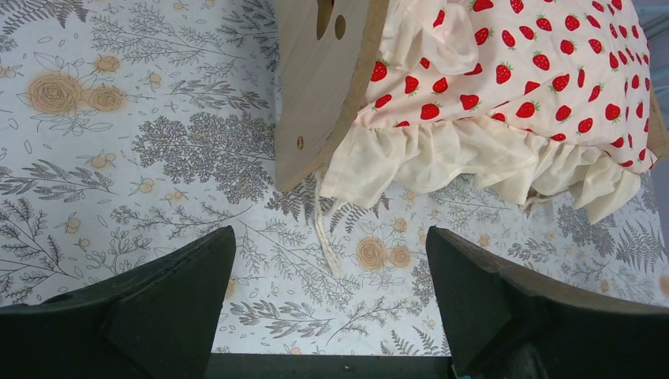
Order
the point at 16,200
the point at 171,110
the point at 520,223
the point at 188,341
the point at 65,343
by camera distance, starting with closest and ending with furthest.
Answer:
the point at 65,343 → the point at 188,341 → the point at 16,200 → the point at 171,110 → the point at 520,223

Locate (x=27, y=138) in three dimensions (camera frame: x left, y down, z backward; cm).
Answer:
(28.1, -5.0, -30.5)

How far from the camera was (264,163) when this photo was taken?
384mm

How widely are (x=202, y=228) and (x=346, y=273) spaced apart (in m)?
0.17

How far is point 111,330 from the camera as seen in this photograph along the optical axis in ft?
0.22

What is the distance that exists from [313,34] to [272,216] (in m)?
0.19

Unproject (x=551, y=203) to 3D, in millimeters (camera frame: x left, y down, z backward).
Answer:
(-353, 17, -552)

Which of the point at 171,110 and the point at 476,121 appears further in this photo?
the point at 171,110

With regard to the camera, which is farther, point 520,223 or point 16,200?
point 520,223

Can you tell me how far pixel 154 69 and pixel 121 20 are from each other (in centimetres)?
6.2

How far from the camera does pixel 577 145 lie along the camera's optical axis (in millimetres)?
382

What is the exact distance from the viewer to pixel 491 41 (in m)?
0.31

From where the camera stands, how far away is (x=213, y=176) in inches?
14.14

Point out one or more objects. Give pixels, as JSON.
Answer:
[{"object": "thin cord", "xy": [325, 237]}]

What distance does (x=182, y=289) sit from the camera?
0.323 feet

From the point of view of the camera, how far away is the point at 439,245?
13.4 centimetres

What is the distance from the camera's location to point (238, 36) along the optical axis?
1.337 feet

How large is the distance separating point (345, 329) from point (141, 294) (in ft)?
1.08
